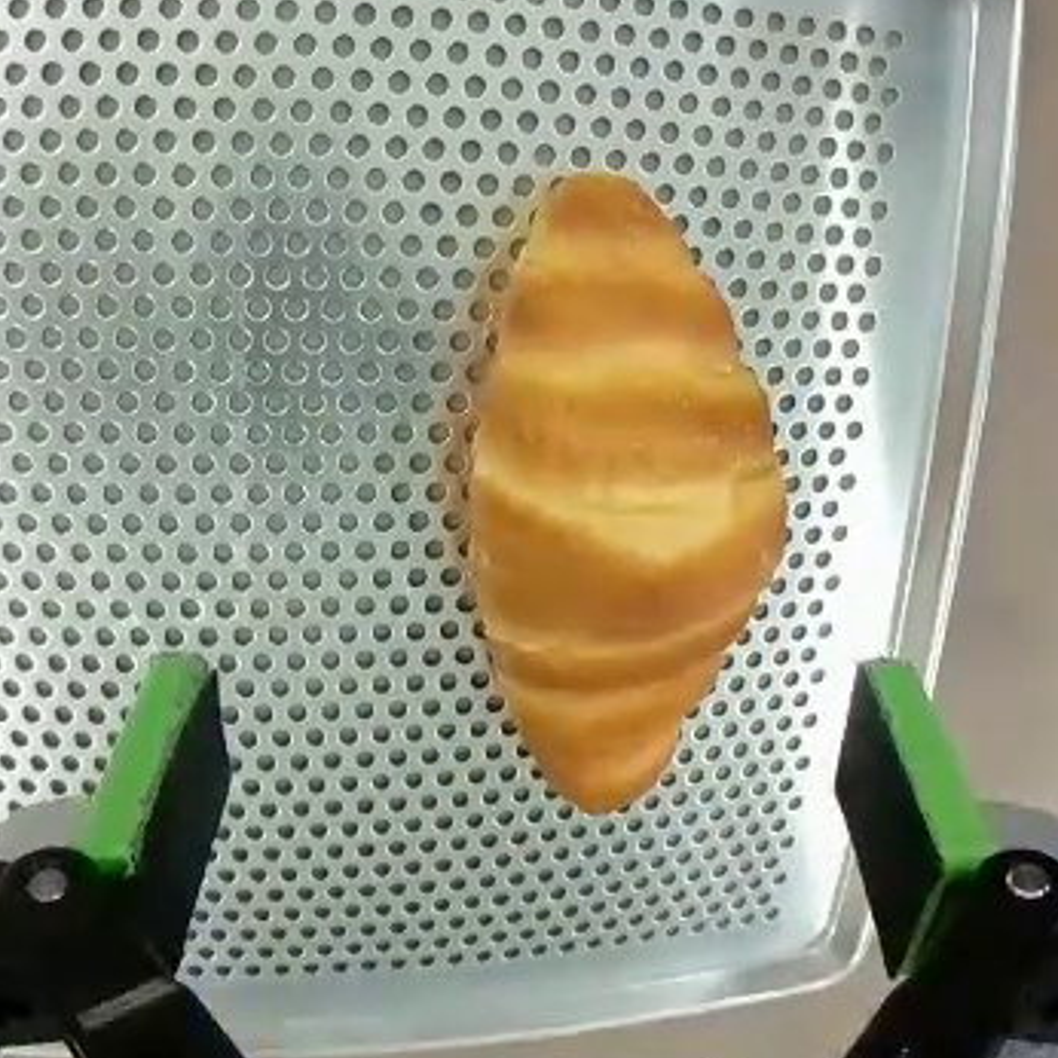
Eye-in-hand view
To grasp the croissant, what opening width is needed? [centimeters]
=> 6.5
